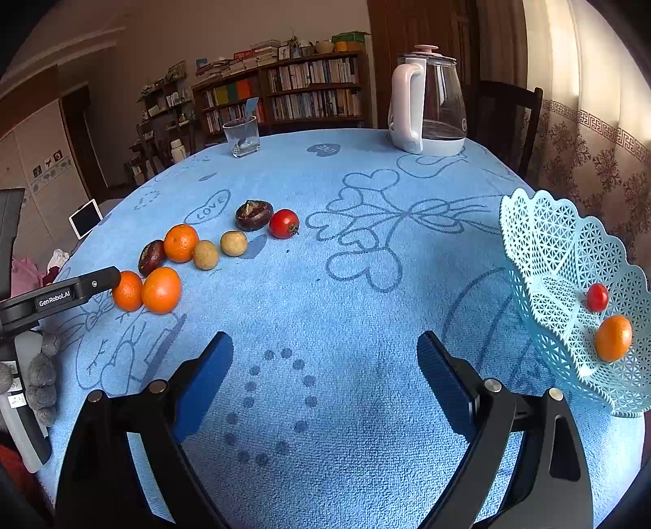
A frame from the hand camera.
<question>From where this photo was taken, how far away is point (361, 409)?
(A) 33mm
(B) 63mm
(C) 119mm
(D) 18mm</question>
<answer>C</answer>
<question>From where this photo was taken, how far away is point (294, 98)?
(A) 1673mm
(B) 2547mm
(C) 3875mm</question>
<answer>A</answer>
<question>From where this photo was taken, how far away is point (134, 327)?
(A) 173mm
(B) 332mm</question>
<answer>A</answer>
<question>From where this photo was taken, how far away is point (369, 206)?
(A) 85mm
(B) 464mm
(C) 264mm
(D) 150mm</question>
<answer>C</answer>
